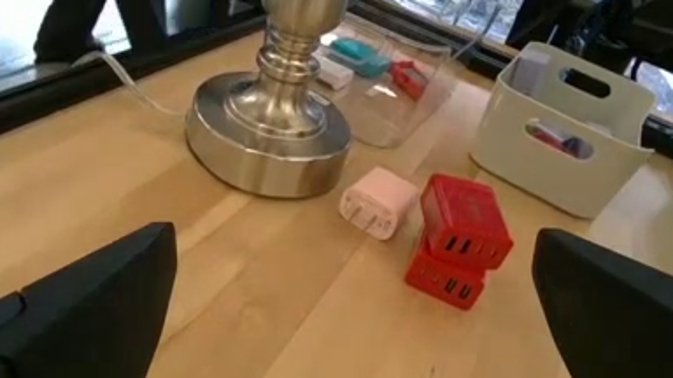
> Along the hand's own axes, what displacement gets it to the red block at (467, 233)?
3.5 inches right, 4.2 inches down and 8.2 inches forward
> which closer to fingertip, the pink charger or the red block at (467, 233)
the red block
